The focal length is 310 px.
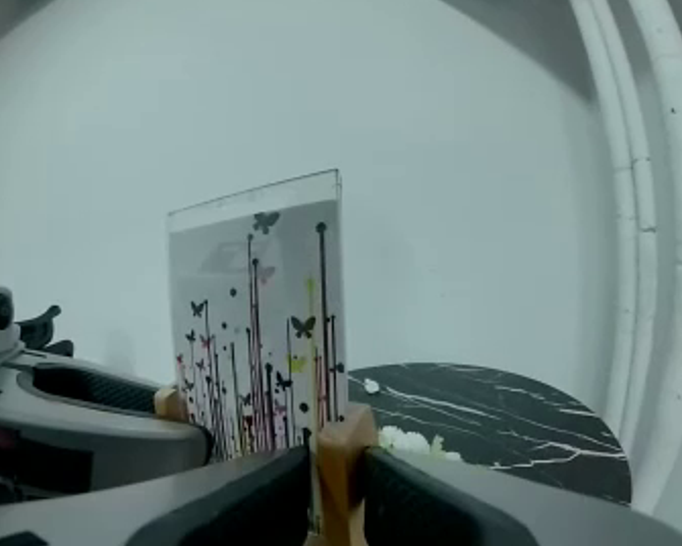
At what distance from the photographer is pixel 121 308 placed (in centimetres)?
99.0

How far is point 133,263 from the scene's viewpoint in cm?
97.2

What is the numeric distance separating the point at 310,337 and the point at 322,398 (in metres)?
0.023

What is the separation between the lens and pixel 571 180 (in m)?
0.851

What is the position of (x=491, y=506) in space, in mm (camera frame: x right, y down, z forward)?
(38, 58, 60)

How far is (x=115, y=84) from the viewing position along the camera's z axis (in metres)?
0.915

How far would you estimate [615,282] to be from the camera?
0.853 meters

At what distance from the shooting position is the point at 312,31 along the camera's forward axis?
0.878 metres

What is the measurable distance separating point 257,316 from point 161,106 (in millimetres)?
1161

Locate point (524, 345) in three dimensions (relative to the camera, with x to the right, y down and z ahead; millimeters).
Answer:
(602, 228, 901)

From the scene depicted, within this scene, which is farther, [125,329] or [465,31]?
[125,329]

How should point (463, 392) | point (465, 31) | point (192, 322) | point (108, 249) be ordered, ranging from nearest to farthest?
point (192, 322) → point (463, 392) → point (465, 31) → point (108, 249)

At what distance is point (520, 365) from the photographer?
907 millimetres

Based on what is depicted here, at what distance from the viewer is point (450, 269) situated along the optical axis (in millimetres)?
905

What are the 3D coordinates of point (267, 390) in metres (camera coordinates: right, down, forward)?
(-0.029, 0.046, 0.113)

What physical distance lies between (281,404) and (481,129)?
1011 mm

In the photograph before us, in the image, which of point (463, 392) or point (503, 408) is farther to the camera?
point (463, 392)

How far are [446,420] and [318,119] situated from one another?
0.889 m

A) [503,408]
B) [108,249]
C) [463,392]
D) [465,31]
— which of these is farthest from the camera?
[108,249]

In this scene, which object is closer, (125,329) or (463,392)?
(463,392)

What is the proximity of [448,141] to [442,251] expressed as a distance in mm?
336

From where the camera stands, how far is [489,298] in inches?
35.48

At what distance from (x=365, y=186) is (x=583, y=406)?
0.796m
